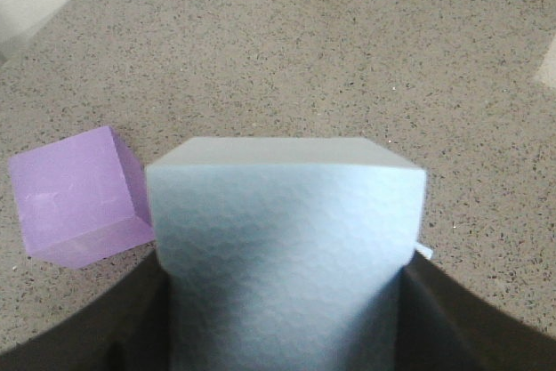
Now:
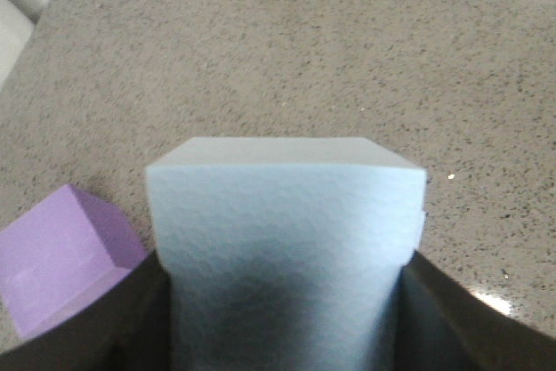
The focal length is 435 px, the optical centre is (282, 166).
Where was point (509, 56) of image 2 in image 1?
[529, 134]
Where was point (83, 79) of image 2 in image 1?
[136, 32]
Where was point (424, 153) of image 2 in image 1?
[433, 197]
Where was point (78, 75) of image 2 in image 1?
[132, 26]
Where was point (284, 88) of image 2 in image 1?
[322, 99]
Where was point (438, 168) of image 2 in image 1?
[441, 214]
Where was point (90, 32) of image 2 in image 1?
out of view
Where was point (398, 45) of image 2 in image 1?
[434, 93]
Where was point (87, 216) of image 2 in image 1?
[120, 161]
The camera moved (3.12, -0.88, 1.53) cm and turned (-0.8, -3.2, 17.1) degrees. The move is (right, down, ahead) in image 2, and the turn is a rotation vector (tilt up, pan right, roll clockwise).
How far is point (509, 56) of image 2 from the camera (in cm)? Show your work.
Same point in image 1: (529, 134)
Lens distortion: small
With the camera's turn undone = (529, 134) rotated by (0.8, 3.2, -17.1) degrees = (540, 49)
Disparity in x = 540 - 509 = 31 px
Pixels from centre = 540 - 282 = 258 px
Depth = (focal length * move right - pixels from centre * move ahead) / disparity = (435 * 3.12 - 258 * 1.53) / 31 = (1357.2 - 394.74) / 31 = 962.46 / 31 = 31.0 cm
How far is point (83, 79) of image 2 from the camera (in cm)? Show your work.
Same point in image 1: (136, 32)
Lens distortion: small
With the camera's turn undone = (136, 32) rotated by (0.8, 3.2, -17.1) degrees = (129, 73)
Disparity in x = 129 - 83 = 46 px
Pixels from centre = 129 - 282 = -153 px
Depth = (focal length * move right - pixels from centre * move ahead) / disparity = (435 * 3.12 - (-153) * 1.53) / 46 = (1357.2 - (-234.09)) / 46 = 1591.29 / 46 = 34.6 cm
